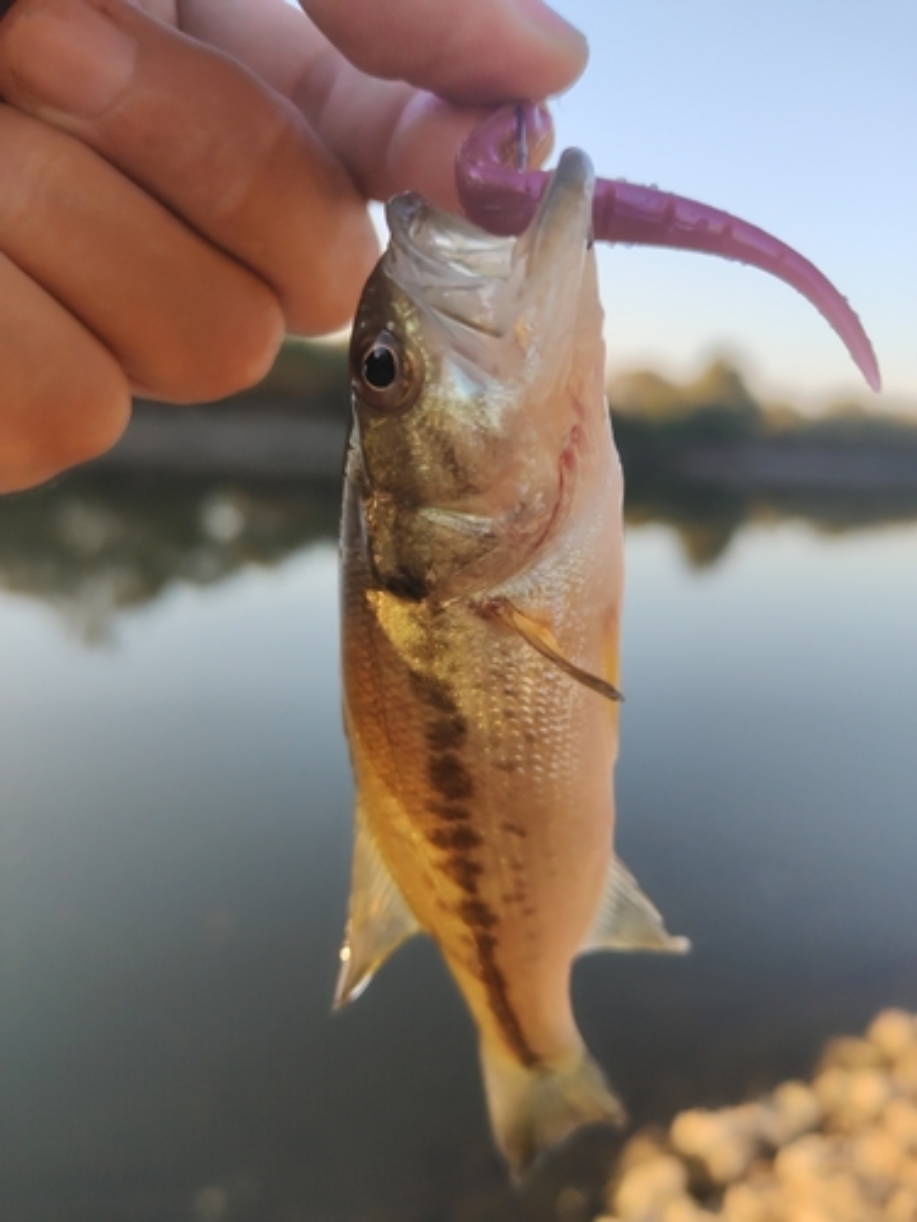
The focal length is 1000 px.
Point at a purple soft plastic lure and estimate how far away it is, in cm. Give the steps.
Pixel: (637, 216)
Endpoints: (465, 147), (871, 348)
Size in pixels = √((871 - 465)² + (348 - 147)²) = 453 px
Actual size ≈ 5.8 cm
Depth = focal length × actual size / size in pixels = 1000 × 5.8 / 453 = 12.8 cm
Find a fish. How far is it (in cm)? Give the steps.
Pixel: (490, 641)
Endpoints: (468, 223), (519, 1169)
Size in pixels = √((519 - 468)² + (1169 - 223)²) = 947 px
Actual size ≈ 13.6 cm
Depth = focal length × actual size / size in pixels = 1000 × 13.6 / 947 = 14.4 cm
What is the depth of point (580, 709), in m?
0.145
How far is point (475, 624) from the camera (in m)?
0.141
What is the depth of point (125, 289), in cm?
16.9
